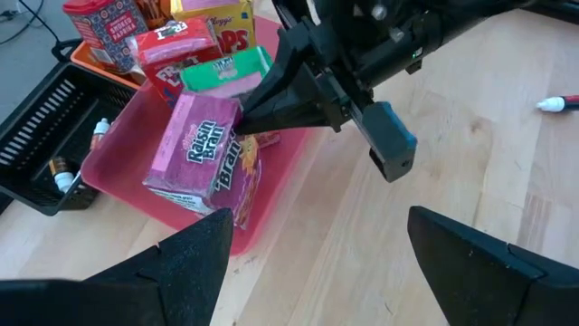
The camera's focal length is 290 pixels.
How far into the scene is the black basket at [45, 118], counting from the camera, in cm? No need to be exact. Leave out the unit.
34
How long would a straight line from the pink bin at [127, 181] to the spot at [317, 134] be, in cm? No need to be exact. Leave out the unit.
23
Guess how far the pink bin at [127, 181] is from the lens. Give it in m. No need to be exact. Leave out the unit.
0.34
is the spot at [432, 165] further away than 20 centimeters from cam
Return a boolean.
true
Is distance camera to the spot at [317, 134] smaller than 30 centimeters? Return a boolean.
false
